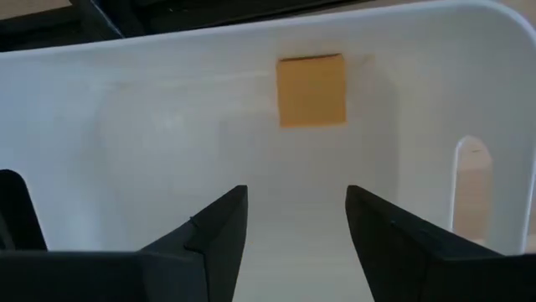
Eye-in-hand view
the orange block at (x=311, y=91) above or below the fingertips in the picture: above
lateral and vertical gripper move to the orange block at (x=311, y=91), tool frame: right: 0.008 m, up: 0.041 m
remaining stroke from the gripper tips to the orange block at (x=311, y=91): 0.026 m
